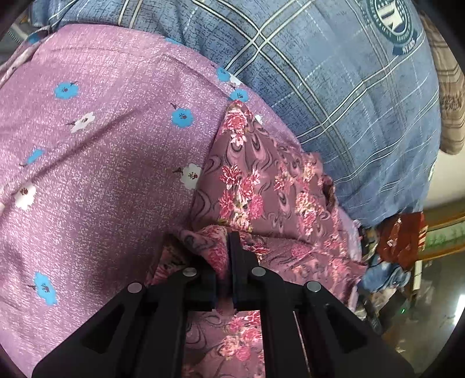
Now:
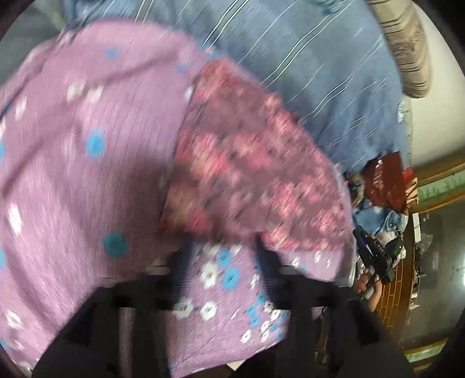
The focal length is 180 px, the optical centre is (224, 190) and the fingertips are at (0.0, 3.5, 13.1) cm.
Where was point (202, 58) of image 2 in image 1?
[223, 93]
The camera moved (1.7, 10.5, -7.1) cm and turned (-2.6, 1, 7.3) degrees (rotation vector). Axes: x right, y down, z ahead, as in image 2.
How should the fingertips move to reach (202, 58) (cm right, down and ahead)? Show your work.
Match in image 1: (223, 93)
Lens distortion: too large to triangulate
Estimated depth ≈ 22.5 cm
Right of the camera ≈ -3.5 cm
Down from the camera ≈ -20.9 cm
From the fingertips = (right, down, depth) - fingertips = (-3.5, -20.9, 22.5) - (0.0, 3.5, 13.1) = (-3.5, -24.4, 9.4) cm
Between the fingers? no
